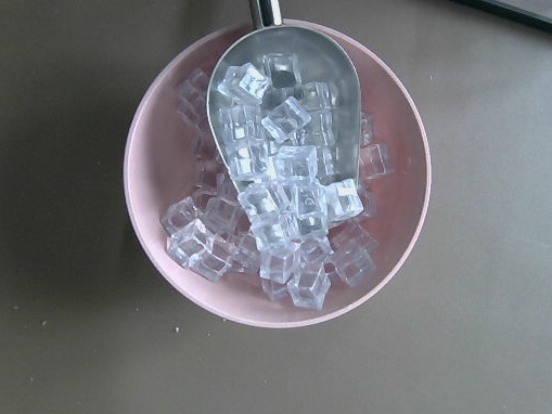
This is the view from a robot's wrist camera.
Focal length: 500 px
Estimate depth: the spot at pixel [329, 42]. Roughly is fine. 305mm
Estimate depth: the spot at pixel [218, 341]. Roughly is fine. 413mm
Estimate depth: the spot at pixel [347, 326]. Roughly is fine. 429mm
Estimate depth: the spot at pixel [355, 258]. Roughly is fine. 345mm
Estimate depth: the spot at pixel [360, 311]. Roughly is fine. 431mm
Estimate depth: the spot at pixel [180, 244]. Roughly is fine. 337mm
